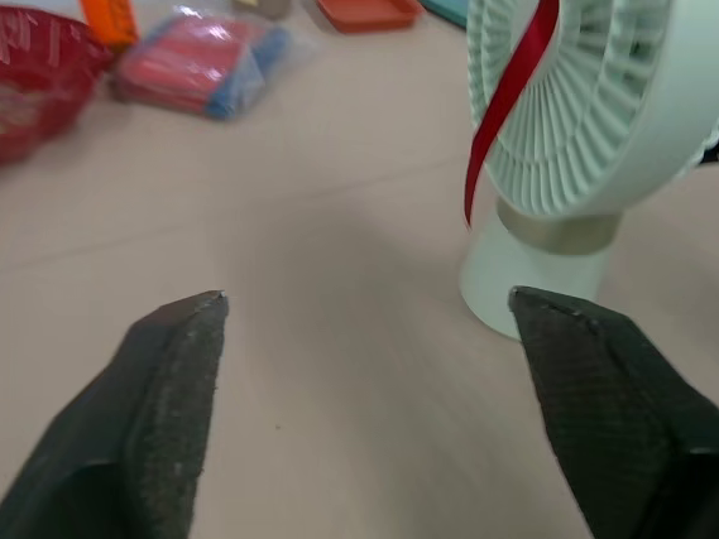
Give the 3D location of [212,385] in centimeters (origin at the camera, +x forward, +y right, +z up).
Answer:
(8.9, -2.6, -2.1)

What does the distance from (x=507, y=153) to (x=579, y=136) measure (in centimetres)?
4.8

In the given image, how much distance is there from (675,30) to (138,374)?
15.6 centimetres

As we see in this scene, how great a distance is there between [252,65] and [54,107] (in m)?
0.176

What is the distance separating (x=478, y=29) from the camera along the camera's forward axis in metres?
0.226

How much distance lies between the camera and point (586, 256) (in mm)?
252

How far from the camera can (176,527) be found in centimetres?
6.6

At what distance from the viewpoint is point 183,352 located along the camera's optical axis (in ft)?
0.236

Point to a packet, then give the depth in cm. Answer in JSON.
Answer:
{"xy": [201, 63], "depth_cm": 45.6}

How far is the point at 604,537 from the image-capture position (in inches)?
2.75

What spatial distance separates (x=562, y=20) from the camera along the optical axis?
0.181 m

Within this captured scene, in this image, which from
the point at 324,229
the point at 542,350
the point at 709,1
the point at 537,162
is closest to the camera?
the point at 542,350

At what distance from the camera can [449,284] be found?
0.299 meters

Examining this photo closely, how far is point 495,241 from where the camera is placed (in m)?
0.267

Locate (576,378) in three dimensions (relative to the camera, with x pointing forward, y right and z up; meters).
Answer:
(0.077, 0.034, -0.017)

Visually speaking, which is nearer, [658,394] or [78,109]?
[658,394]

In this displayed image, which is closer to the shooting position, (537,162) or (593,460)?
(593,460)

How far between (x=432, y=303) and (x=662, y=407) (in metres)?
0.226
